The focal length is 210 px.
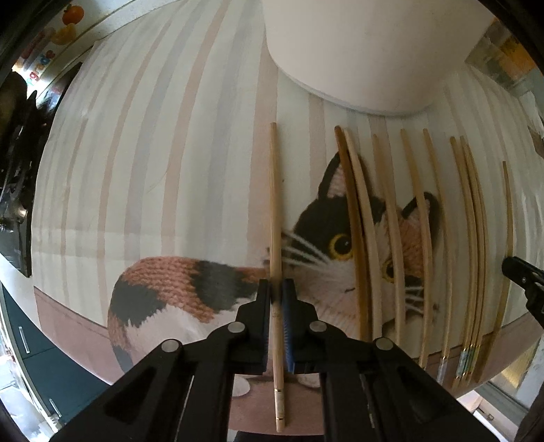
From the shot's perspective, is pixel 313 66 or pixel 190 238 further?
pixel 190 238

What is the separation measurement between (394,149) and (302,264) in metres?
0.103

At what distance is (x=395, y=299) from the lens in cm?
11.8

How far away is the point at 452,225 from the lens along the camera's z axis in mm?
119

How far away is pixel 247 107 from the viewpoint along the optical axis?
0.140 meters

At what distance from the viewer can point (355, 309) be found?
120mm

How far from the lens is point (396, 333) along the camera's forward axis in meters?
0.115

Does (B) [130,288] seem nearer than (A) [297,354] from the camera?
No

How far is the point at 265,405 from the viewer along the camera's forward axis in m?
0.118

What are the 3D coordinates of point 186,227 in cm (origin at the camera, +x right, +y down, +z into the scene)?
(-5.7, 0.4, 13.5)

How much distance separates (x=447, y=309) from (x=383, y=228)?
9.2 centimetres

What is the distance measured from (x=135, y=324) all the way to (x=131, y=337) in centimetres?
1.7

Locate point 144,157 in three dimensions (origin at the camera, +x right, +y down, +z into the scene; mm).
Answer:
(-103, -52, 145)

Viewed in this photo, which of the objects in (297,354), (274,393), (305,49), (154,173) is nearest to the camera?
(297,354)

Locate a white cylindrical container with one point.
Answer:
(359, 45)

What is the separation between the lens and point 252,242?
131 millimetres

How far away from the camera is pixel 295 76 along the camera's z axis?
12.5 centimetres

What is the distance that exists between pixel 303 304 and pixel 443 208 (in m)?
0.124

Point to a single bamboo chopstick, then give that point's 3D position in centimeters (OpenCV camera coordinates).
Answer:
(275, 209), at (0.2, -0.7, 12.9)
